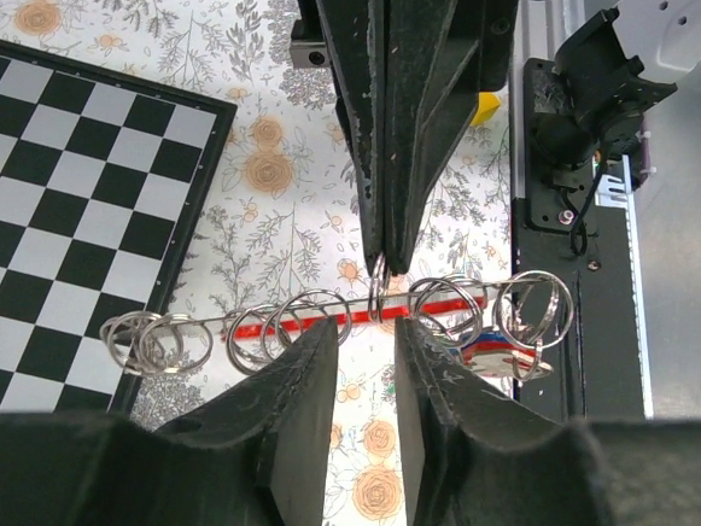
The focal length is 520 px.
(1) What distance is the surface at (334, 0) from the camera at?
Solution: 12.9 cm
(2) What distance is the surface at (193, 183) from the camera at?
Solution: 44.4 cm
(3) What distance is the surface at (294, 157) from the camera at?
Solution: 48.7 cm
